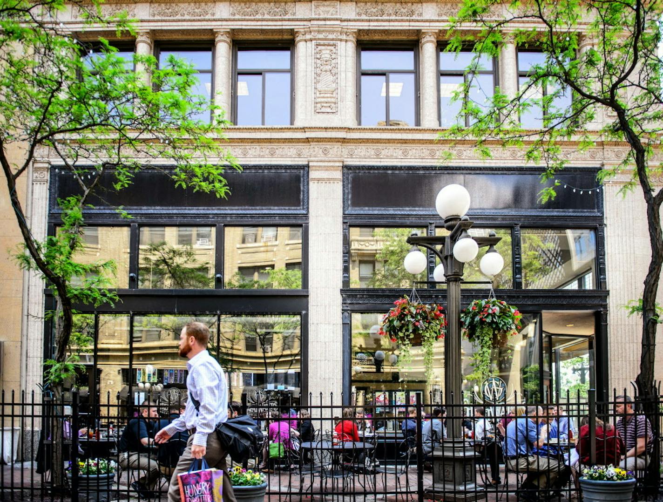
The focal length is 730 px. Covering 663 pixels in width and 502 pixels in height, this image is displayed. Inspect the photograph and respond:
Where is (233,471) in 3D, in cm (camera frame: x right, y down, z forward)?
(-121, 270, 895)

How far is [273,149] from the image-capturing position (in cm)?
1783

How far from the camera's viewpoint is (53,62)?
11305 mm

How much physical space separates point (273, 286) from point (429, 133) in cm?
528

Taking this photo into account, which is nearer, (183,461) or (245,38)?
(183,461)

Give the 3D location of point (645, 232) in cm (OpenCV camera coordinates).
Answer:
(750, -45, 1745)

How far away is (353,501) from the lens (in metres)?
10.2

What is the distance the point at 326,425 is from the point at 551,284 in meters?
6.38

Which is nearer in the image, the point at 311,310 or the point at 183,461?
the point at 183,461

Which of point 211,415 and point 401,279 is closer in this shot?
point 211,415

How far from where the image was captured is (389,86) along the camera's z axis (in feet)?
61.4

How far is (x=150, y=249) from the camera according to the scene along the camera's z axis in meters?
17.7

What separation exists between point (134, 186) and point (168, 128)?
546 centimetres

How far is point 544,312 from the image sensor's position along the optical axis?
57.3 feet

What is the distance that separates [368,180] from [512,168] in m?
3.51

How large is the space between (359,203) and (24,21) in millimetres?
8859

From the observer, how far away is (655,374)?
1705 cm

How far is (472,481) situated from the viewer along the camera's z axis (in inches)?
395

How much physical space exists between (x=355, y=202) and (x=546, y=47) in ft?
22.7

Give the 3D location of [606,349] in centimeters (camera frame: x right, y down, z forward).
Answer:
(648, 232, 1720)

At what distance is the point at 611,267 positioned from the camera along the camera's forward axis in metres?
17.4
